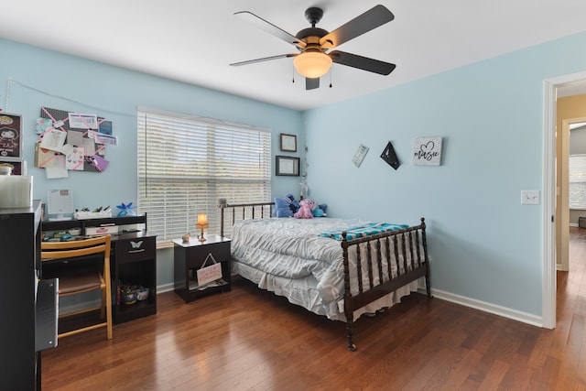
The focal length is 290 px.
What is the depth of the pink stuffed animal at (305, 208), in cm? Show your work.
Opposite edges: (293, 215), (313, 215)
True size ≈ 26.7 cm
Size in the image = 313 - 293 = 20 px
Depth = focal length · true size / size in the image = 290 · 26.7 / 20 = 387.1 cm
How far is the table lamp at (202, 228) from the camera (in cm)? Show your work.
Opposite edges: (201, 212), (201, 242)
True size ≈ 32.2 cm
Size in the image = 242 - 212 = 30 px
Depth = focal length · true size / size in the image = 290 · 32.2 / 30 = 311.3 cm
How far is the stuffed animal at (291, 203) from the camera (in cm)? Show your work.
Opposite edges: (288, 194), (296, 212)
True size ≈ 28.5 cm
Size in the image = √((296 - 288)² + (212 - 194)²) = 20 px
Depth = focal length · true size / size in the image = 290 · 28.5 / 20 = 413.2 cm
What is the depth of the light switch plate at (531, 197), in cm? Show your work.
Opposite edges: (520, 197), (539, 197)
True size ≈ 16.4 cm
Size in the image = 539 - 520 = 19 px
Depth = focal length · true size / size in the image = 290 · 16.4 / 19 = 250.3 cm
